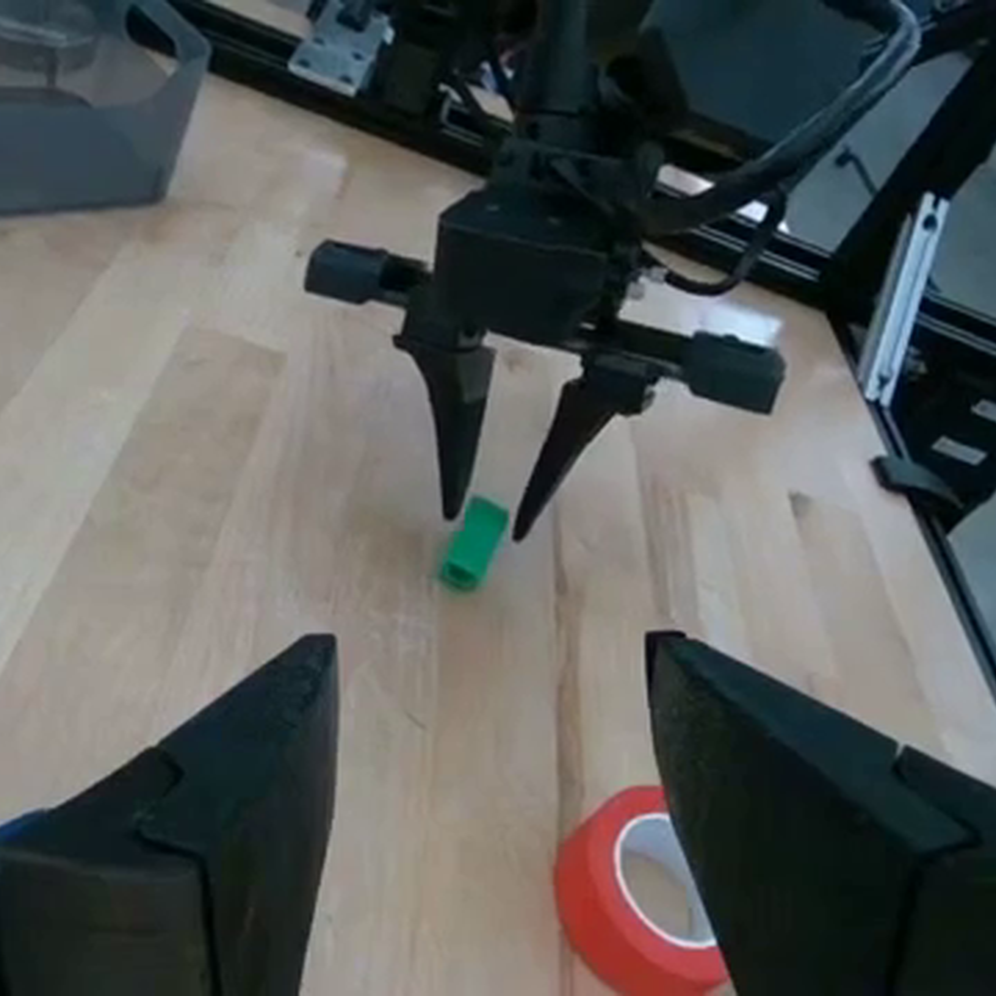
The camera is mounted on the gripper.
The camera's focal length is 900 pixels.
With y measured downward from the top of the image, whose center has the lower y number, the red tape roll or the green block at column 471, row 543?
The green block.
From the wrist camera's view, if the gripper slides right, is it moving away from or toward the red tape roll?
Toward.
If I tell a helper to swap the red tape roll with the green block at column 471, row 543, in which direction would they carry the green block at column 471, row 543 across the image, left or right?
Right.
